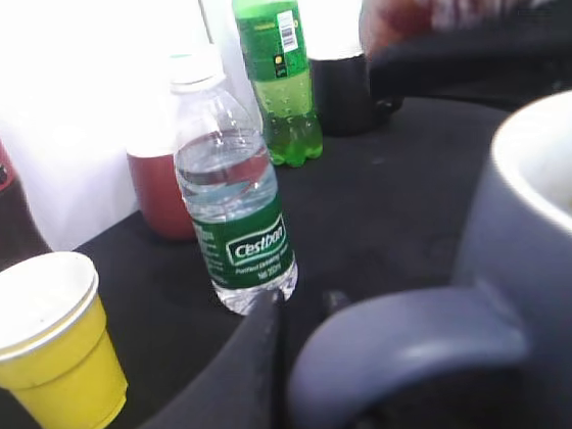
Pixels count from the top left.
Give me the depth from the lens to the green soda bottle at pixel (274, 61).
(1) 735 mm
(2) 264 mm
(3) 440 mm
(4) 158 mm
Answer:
3
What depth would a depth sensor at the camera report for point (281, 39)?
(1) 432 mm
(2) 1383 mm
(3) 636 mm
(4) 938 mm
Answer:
1
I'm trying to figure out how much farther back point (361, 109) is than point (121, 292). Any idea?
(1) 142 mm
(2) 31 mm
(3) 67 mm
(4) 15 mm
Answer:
1
